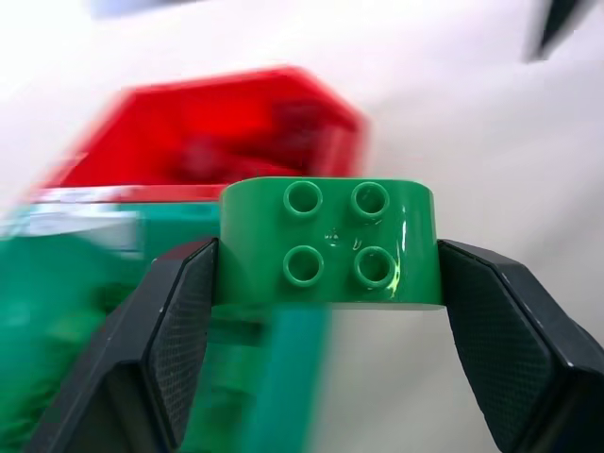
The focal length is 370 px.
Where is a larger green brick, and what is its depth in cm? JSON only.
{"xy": [331, 243], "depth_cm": 9.1}
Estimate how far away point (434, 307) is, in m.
0.097
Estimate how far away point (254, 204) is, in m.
0.093
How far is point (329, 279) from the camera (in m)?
0.089
